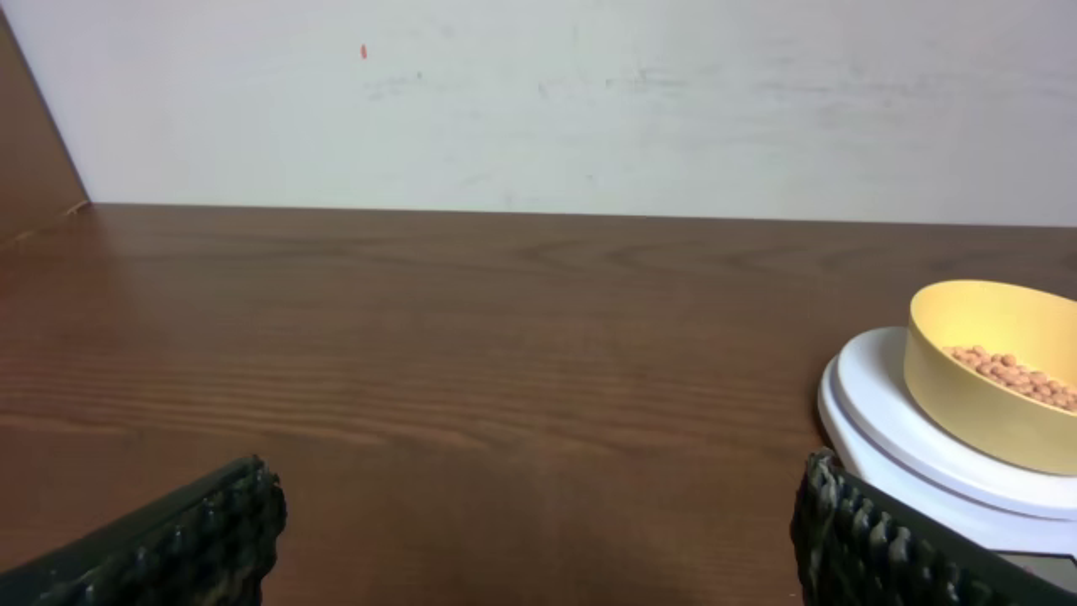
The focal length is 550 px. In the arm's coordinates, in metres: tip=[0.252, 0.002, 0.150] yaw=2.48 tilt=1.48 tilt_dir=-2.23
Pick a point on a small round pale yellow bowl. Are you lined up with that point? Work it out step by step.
Small round pale yellow bowl: at (1012, 318)
Going straight down, the gripper lands: below the image
Gap right in the image ~ 0.273 m
Gap up in the image ~ 0.203 m
Image right, in the arm's axes = (cos(yaw), sin(yaw)) = (cos(2.48), sin(2.48)) = (-0.789, 0.614)
Image up, in the arm's axes = (-sin(yaw), cos(yaw)) = (-0.614, -0.789)
Move = gap right * image right + gap up * image up = 0.273 * (-0.789, 0.614) + 0.203 * (-0.614, -0.789) = (-0.340, 0.007) m
Target = tip + move = (0.252, 0.002) + (-0.340, 0.007) = (-0.088, 0.009) m
Length of the move = sqrt((-0.340)**2 + 0.007**2) = 0.340 m
Lined up (within 0.02 m)? 0.340 >= 0.02, so no
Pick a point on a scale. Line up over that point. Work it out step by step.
Scale: at (1003, 504)
Going straight down, the gripper lands: below the image
Gap right in the image ~ 0.219 m
Gap up in the image ~ 0.107 m
Image right, in the arm's axes = (cos(yaw), sin(yaw)) = (cos(2.48), sin(2.48)) = (-0.789, 0.614)
Image up, in the arm's axes = (-sin(yaw), cos(yaw)) = (-0.614, -0.789)
Move = gap right * image right + gap up * image up = 0.219 * (-0.789, 0.614) + 0.107 * (-0.614, -0.789) = (-0.238, 0.050) m
Target = tip + move = (0.252, 0.002) + (-0.238, 0.050) = (0.014, 0.052) m
Length of the move = sqrt((-0.238)**2 + 0.050**2) = 0.243 m
Already lined up (within 0.02 m)? 0.243 >= 0.02, so no
